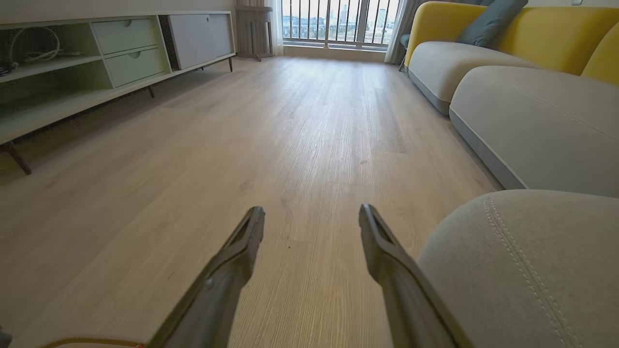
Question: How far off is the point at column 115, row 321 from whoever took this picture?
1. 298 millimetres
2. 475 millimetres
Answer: 2

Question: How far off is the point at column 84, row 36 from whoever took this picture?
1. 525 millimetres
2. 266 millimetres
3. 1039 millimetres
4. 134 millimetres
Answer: 3

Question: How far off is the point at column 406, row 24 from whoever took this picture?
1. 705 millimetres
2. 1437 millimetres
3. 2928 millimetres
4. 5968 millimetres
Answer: 3

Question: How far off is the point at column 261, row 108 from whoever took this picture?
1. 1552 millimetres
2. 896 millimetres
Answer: 1

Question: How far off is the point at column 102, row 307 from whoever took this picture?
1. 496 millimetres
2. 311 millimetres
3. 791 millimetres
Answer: 1

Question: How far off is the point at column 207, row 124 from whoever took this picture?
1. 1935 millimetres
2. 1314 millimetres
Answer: 2

